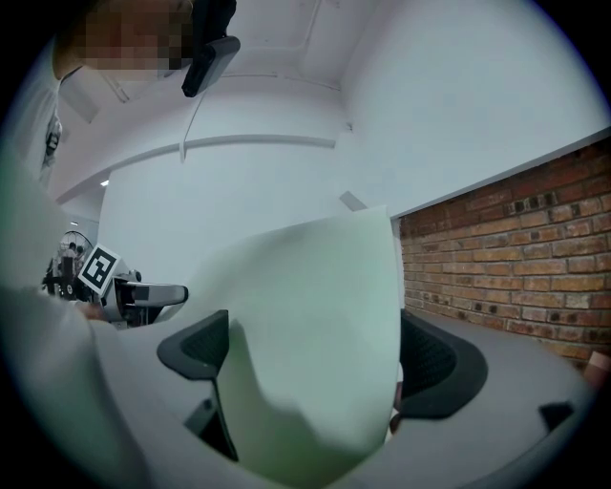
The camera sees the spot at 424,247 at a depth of 74.2 centimeters.
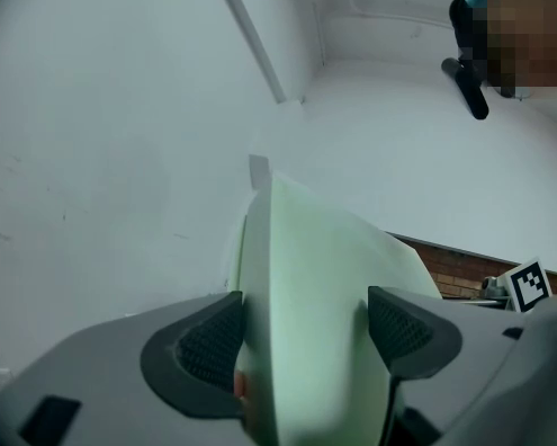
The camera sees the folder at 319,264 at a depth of 9.9 centimeters.
